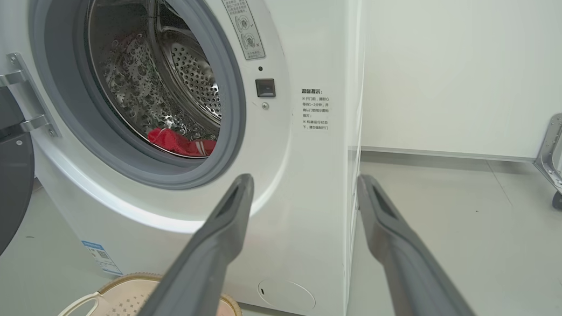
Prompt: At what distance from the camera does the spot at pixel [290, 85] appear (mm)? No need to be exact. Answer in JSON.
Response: {"answer_mm": 278}

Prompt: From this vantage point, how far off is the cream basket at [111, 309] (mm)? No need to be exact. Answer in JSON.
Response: {"answer_mm": 463}

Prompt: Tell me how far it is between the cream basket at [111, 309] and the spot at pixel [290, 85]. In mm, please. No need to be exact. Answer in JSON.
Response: {"answer_mm": 491}

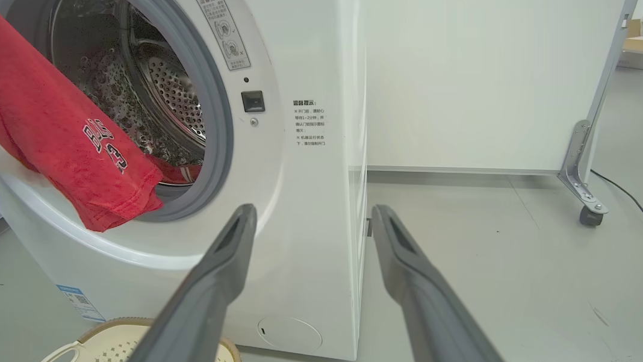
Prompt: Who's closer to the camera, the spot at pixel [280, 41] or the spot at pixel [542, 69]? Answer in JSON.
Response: {"answer": "spot at pixel [280, 41]"}

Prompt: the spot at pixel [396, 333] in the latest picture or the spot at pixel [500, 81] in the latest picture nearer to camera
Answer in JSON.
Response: {"answer": "spot at pixel [396, 333] in the latest picture"}

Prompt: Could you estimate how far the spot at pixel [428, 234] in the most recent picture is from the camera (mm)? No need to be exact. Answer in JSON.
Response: {"answer_mm": 782}

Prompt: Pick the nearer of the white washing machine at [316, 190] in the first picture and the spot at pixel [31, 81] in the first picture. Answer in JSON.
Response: {"answer": "white washing machine at [316, 190] in the first picture"}

